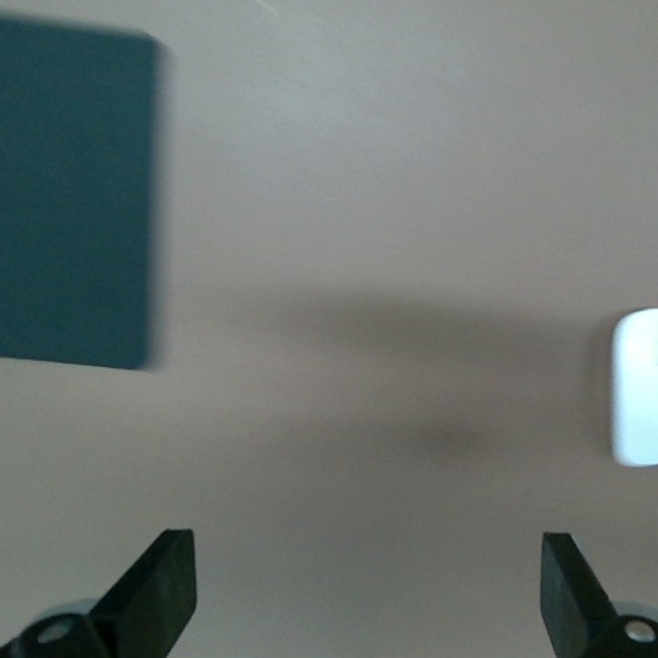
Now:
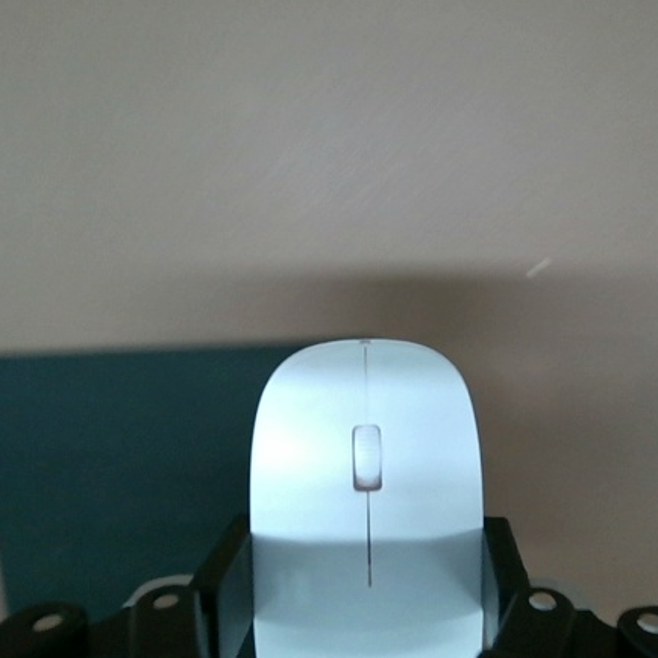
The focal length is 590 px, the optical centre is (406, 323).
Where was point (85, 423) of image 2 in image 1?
out of view
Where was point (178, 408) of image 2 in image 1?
[14, 60]
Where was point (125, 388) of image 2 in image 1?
out of view
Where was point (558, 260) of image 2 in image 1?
[277, 3]
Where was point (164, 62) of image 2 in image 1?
out of view
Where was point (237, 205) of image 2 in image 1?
out of view
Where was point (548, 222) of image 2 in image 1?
out of view
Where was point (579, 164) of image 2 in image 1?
out of view
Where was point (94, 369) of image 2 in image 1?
out of view
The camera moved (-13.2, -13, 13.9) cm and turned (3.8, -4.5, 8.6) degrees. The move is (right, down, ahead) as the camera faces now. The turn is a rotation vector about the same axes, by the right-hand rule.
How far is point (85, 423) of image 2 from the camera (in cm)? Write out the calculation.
Same point in image 1: out of view, so can't triangulate
Depth by eye ≈ 23.0 cm
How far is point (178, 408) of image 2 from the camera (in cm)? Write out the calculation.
Same point in image 1: (14, 60)
Lens distortion: small
Without the rotation = (14, 60) rotated by (-3.8, 4.5, -8.6) degrees = (56, 170)
Disparity in y = 170 - 408 = -238 px
Pixels from centre = 170 - 323 = -153 px
Depth = (focal length · move down - pixels from centre · move ahead) / disparity = (590 · (-13) - (-153) · 13.9) / (-238) = (-7670 - (-2126.7)) / (-238) = -5543.3 / (-238) = 23.3 cm
